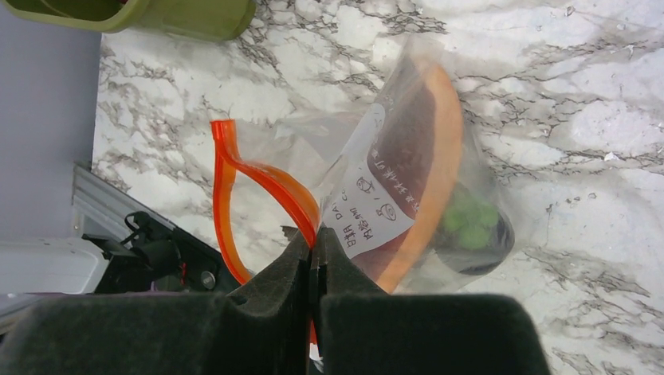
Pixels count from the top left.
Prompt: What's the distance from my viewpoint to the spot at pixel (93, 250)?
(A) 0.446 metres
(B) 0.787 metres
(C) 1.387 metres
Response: A

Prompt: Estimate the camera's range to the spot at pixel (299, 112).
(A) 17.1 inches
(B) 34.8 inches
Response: A

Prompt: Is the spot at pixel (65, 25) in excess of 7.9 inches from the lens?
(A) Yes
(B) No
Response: A

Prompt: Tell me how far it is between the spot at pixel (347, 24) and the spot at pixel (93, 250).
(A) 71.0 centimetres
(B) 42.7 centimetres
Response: B

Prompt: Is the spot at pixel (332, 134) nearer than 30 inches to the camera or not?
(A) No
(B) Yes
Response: B

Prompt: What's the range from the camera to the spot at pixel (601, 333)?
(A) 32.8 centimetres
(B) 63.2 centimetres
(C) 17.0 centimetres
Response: A

